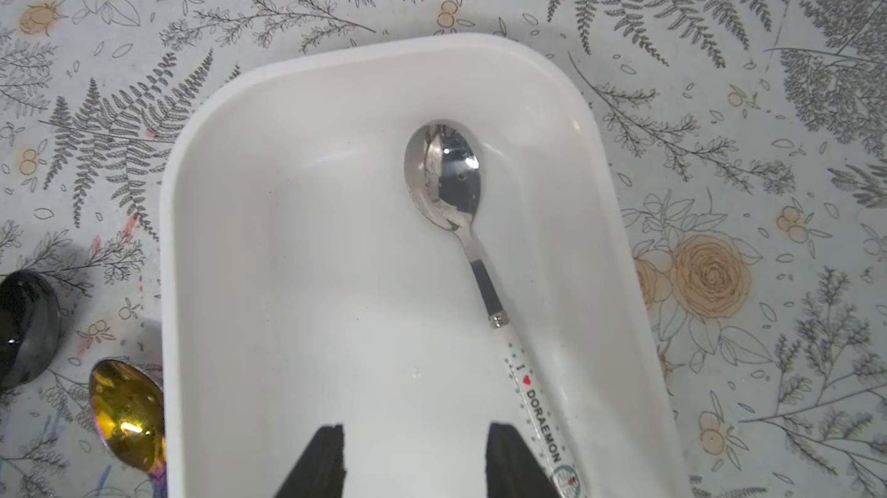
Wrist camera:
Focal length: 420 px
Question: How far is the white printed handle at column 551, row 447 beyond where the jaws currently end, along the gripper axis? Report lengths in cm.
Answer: 5.8 centimeters.

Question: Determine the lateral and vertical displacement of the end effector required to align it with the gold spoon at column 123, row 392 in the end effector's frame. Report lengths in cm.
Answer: Left: 12.7 centimeters, down: 5.9 centimeters.

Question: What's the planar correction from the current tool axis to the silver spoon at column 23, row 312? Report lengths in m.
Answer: Left: 0.176 meters, down: 0.034 meters.

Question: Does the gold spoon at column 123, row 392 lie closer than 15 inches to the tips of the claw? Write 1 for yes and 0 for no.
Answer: 1

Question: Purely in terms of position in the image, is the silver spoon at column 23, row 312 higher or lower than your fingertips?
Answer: Higher.

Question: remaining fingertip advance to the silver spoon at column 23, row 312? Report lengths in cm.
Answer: 8.4 centimeters.

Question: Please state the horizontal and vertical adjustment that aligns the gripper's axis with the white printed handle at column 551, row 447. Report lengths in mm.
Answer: Right: 59 millimeters, down: 80 millimeters.

